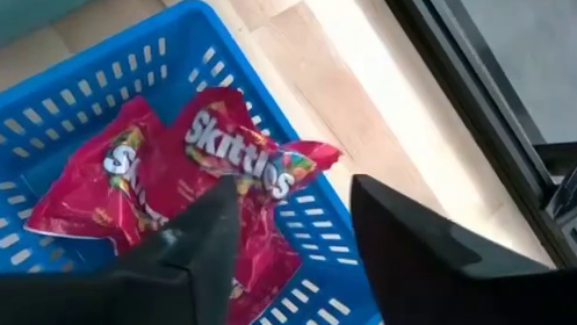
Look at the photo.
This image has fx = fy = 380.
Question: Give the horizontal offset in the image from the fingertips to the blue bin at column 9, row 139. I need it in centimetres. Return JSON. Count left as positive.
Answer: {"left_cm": 10.9}

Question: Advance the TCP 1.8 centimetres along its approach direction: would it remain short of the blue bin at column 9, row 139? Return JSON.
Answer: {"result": true}

